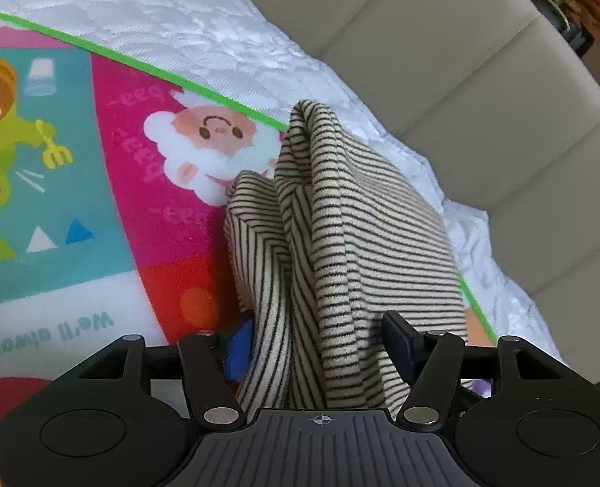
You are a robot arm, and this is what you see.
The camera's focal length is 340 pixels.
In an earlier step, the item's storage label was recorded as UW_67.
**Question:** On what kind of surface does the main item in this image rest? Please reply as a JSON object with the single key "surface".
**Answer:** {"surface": "colourful cartoon-printed mat"}

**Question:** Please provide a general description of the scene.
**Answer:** A piece of fabric with thin dark and light stripes is bunched up in front of a black gripper. Beneath it is a colourful mat printed with cartoon figures, laid over white quilted material. A beige padded surface is visible in the background.

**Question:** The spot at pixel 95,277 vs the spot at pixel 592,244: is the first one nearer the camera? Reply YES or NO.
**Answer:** YES

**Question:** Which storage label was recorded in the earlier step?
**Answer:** The recorded storage label was UW_67.

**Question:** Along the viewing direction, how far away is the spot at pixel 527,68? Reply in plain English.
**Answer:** I'd say 0.353 metres.

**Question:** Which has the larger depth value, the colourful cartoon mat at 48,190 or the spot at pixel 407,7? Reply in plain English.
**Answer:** That's the spot at pixel 407,7.

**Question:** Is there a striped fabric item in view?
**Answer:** Yes, there is.

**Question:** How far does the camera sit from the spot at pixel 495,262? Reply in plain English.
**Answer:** Depth: 0.495 metres.

